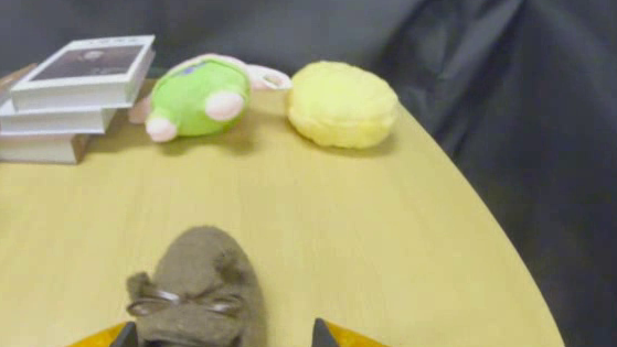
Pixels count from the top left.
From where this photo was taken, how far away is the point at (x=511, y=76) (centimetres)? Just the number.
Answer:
80.2
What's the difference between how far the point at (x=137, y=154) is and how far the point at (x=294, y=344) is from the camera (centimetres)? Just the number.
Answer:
18.2
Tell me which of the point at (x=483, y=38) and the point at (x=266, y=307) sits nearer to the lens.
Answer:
point at (x=266, y=307)
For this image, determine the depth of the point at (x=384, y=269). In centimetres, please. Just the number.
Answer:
34.7
